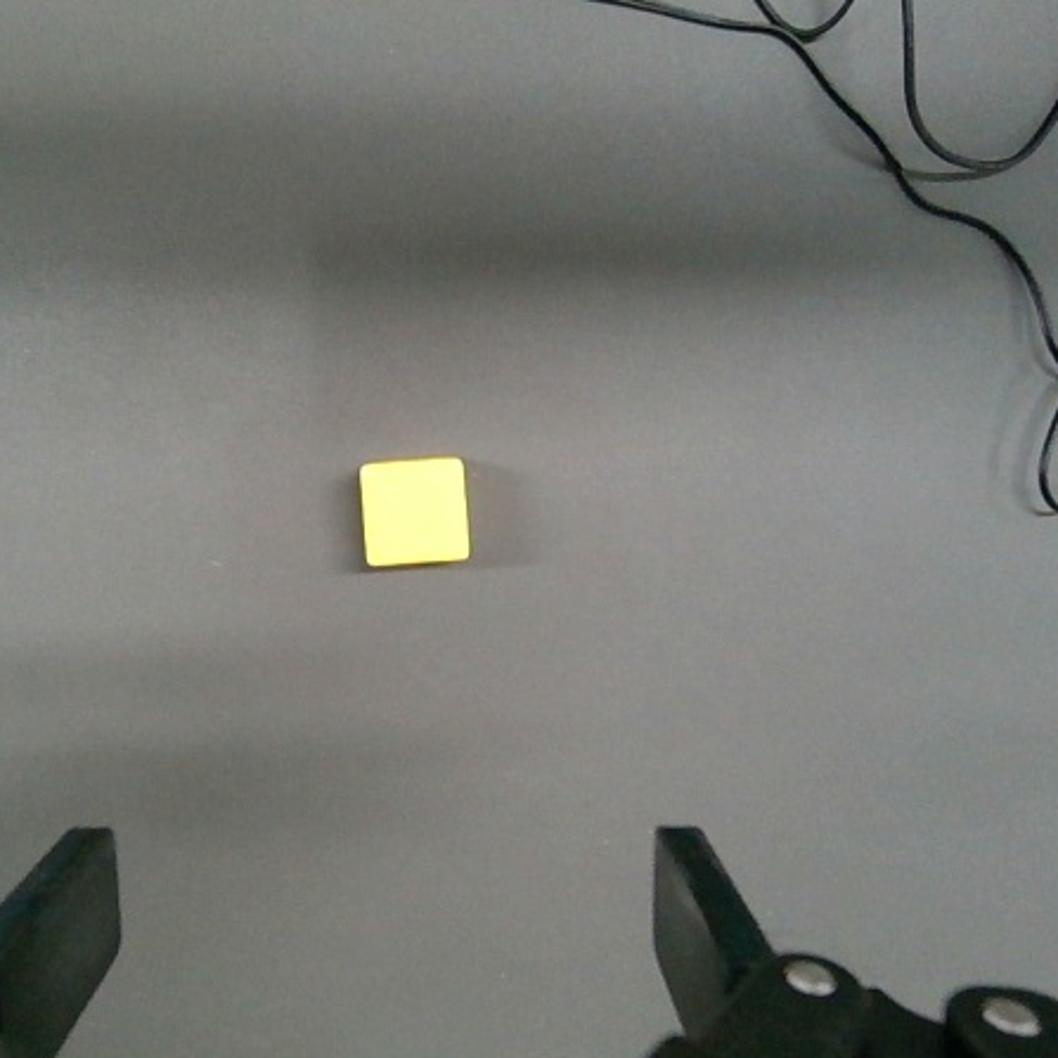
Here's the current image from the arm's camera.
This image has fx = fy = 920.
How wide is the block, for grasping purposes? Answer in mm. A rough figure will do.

52 millimeters

